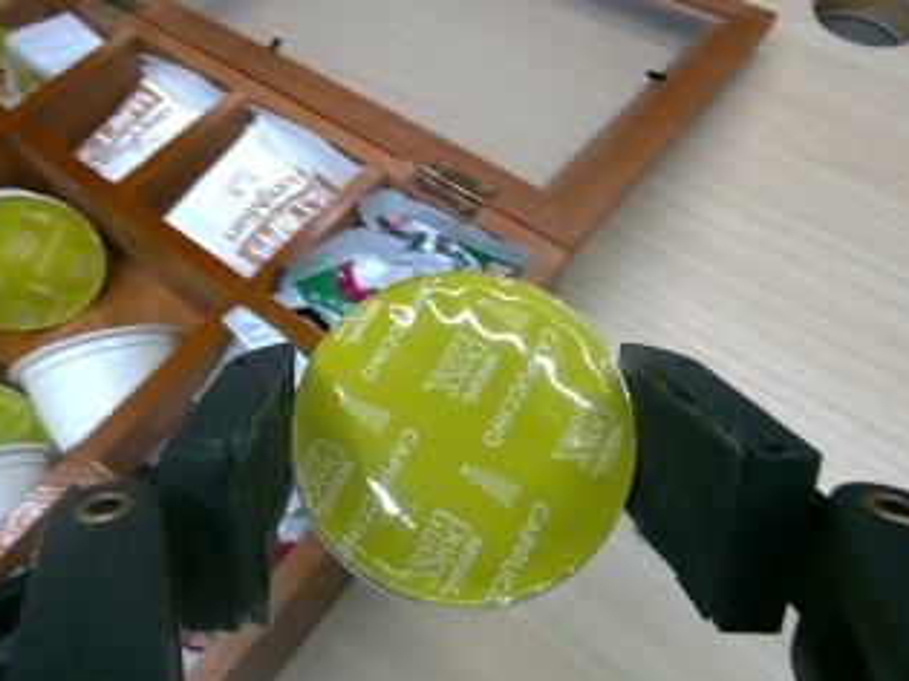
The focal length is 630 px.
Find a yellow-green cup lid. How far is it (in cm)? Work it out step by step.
Position in the image: (463, 442)
Edges: (292, 441), (633, 441)
Span in the image = 633 − 292 = 341 px
Real span ≈ 4.6 cm
Distance from the camera = focal length × real span / span in the image = 630 × 4.6 / 341 = 8.5 cm
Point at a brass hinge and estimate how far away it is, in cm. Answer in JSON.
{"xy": [448, 183], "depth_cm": 19.7}
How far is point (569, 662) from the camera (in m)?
0.18
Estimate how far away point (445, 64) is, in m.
0.30
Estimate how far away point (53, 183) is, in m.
0.23
